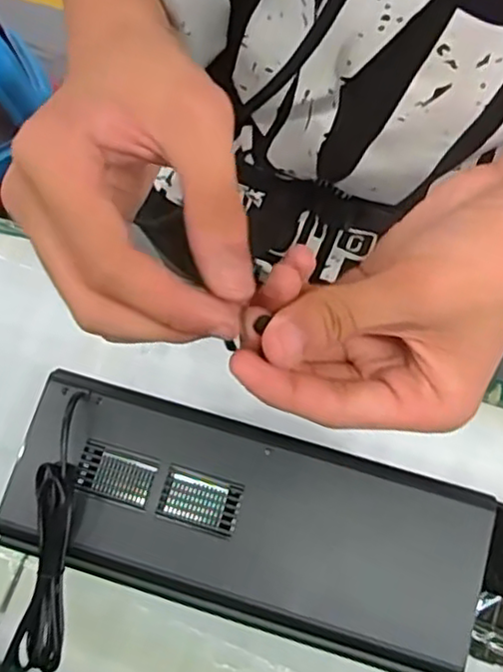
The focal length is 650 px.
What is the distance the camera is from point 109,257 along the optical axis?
19.9 cm

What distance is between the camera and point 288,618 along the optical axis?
1.494ft

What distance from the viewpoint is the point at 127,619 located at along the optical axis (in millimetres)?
633

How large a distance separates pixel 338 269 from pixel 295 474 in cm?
17.3

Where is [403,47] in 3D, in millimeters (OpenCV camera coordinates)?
(53, -101, 235)

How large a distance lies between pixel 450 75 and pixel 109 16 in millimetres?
127

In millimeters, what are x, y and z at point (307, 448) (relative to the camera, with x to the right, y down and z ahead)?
(43, 87, 505)

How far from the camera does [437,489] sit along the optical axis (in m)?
0.491

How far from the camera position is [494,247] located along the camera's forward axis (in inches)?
8.84

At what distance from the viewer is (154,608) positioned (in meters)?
0.642

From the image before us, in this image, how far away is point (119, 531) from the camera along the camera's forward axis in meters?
0.477

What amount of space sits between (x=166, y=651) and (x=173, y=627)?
0.022m

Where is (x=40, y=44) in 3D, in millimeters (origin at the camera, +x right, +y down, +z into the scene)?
(-535, -738, 1663)

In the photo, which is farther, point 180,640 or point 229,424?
point 180,640

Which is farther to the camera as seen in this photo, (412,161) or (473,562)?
(473,562)

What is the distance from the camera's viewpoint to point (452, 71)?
0.239 meters

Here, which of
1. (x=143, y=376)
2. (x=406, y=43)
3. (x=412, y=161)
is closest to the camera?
(x=406, y=43)

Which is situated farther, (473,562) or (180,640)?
(180,640)

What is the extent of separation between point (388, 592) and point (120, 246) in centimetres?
35.4

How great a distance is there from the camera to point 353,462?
1.646 ft

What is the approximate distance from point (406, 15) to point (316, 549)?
357 mm

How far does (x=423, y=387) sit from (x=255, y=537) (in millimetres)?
274

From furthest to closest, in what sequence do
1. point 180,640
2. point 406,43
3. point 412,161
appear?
point 180,640 → point 412,161 → point 406,43
